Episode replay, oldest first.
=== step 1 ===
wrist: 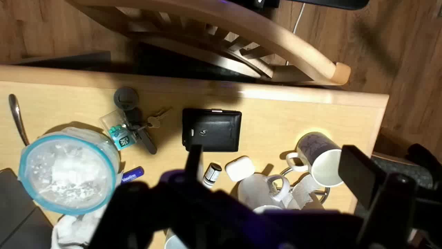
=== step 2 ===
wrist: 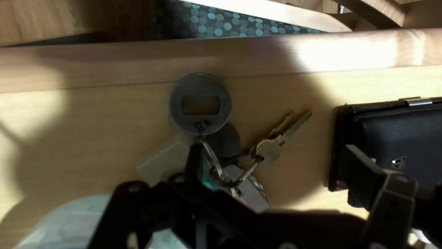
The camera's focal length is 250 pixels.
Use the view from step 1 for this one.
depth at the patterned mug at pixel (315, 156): 474 millimeters
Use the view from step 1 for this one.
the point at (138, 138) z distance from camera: 520 millimeters
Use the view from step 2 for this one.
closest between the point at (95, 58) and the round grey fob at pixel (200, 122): the point at (95, 58)
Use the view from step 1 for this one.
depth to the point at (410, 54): 1429 millimeters
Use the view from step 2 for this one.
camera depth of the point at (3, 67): 166 millimeters
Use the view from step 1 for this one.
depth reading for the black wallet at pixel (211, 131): 505 millimeters
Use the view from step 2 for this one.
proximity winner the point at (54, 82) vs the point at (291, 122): the point at (54, 82)
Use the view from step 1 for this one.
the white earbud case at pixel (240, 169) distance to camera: 541 millimeters
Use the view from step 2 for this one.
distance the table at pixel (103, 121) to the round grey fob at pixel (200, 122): 71 millimeters
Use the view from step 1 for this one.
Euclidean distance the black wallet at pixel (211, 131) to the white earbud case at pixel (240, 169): 108 millimeters
